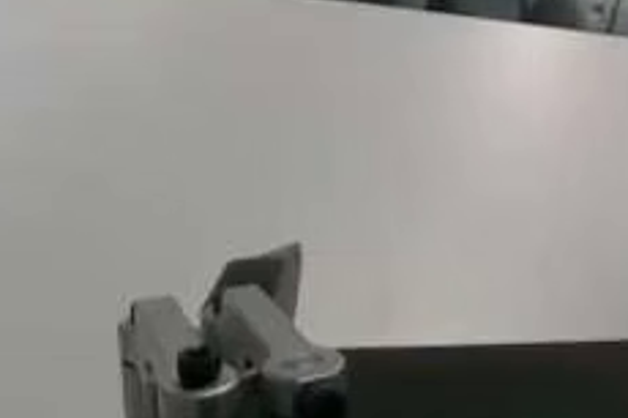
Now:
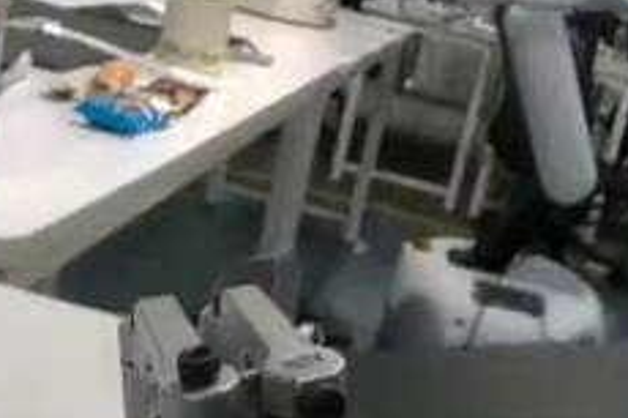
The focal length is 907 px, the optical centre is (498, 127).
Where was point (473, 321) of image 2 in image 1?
[613, 5]
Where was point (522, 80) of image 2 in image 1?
out of view
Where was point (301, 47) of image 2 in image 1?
out of view
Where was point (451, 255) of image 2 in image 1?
out of view
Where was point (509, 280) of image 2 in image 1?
out of view
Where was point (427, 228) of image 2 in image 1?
out of view
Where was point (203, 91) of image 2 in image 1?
out of view
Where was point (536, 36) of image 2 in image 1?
out of view
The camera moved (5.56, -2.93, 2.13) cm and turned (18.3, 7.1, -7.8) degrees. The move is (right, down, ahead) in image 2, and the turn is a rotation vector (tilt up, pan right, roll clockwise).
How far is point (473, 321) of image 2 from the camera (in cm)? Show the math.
In image 1: (613, 5)
Lens distortion: small
With the camera's turn undone = (613, 5) rotated by (-18.3, -7.1, 7.8) degrees = (496, 306)
Parallax in x = 496 - 473 = 23 px
Pixels from centre = 496 - 498 = -2 px
Depth = (focal length * move right - pixels from centre * move ahead) / parallax = (907 * 5.56 - (-2) * 2.13) / 23 = (5042.92 - (-4.26)) / 23 = 5047.18 / 23 = 219.4 cm
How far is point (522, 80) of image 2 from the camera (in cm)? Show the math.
In image 1: out of view, so can't triangulate
Depth ≈ 219.0 cm
